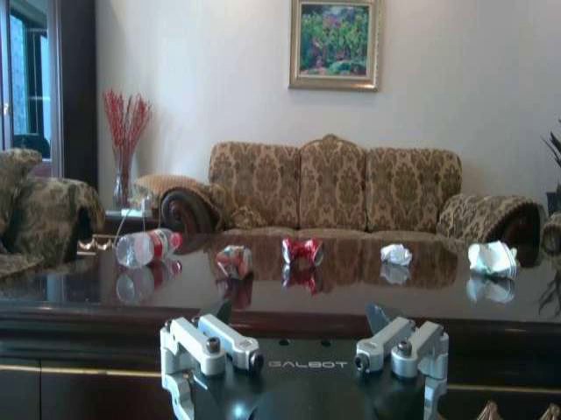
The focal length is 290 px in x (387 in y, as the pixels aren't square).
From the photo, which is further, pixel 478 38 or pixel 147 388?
pixel 478 38

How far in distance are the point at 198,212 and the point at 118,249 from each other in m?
1.07

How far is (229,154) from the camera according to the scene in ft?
7.55

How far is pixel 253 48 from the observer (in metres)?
2.56

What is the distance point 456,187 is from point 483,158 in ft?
1.84

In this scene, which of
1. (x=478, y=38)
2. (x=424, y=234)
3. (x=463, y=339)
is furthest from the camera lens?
(x=478, y=38)

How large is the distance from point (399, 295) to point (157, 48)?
275.4 centimetres

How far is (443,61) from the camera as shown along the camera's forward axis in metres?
2.49

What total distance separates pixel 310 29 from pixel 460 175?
1542 millimetres

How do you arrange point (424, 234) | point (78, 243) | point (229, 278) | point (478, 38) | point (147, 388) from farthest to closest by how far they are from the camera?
point (478, 38), point (424, 234), point (78, 243), point (229, 278), point (147, 388)

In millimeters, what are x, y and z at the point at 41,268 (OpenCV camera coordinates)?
(-905, 158, 1058)

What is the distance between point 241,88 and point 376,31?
1241 mm

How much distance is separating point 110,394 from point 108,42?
2.85 metres

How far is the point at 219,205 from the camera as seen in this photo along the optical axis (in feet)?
6.05

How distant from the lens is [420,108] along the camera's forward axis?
2.51m

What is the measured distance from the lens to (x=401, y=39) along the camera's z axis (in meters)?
2.50

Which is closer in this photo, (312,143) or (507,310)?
(507,310)

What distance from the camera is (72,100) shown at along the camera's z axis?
7.651 feet

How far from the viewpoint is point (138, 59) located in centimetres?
260.5

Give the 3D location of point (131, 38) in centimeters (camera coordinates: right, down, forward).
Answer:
(-140.1, -119.2, 260.2)

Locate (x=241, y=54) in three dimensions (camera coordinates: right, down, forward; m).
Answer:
(-0.381, -1.065, 2.563)

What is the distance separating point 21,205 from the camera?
117.4cm
